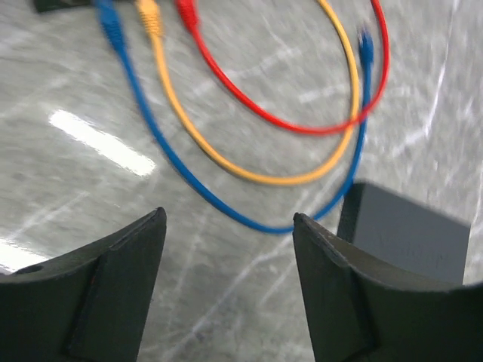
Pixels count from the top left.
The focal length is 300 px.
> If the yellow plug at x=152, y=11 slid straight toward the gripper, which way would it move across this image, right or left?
right
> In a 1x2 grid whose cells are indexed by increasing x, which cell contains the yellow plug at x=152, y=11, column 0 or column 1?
column 0
